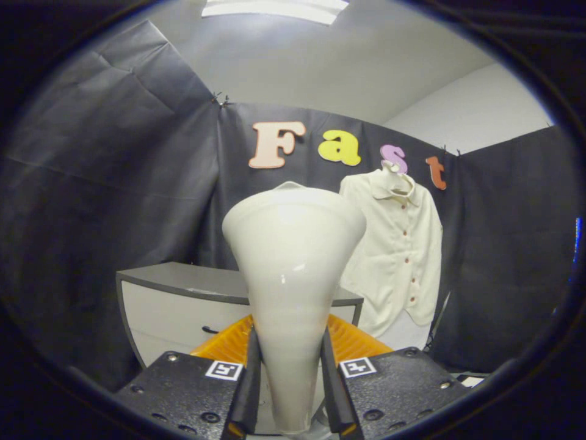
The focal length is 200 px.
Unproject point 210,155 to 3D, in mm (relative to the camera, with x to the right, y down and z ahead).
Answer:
(-368, -334, 800)

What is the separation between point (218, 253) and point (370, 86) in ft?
8.110

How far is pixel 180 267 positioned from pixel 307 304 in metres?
0.512

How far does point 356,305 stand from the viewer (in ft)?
1.158

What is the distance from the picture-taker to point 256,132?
0.924 m

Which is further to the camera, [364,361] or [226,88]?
[226,88]

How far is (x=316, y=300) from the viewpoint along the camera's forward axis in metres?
0.102

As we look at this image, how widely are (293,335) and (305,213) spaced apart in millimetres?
81

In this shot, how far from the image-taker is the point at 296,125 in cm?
97.2

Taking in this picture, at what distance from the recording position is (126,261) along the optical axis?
17.41 inches

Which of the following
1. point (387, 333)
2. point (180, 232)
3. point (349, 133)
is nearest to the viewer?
point (387, 333)

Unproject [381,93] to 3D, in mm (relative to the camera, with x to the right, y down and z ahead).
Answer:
(1084, -1787, 1791)

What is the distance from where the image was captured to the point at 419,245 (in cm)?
56.2

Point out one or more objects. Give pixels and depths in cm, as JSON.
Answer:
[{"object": "grey-topped white cabinet", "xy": [171, 305], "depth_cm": 28.7}, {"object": "white garment steamer", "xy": [292, 269], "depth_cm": 10.3}, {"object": "cream button-up shirt", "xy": [400, 250], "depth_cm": 54.6}]

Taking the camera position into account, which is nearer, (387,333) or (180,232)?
(387,333)

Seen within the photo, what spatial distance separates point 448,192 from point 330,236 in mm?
1447

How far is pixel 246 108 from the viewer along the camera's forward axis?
949 millimetres

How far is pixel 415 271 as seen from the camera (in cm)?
53.7
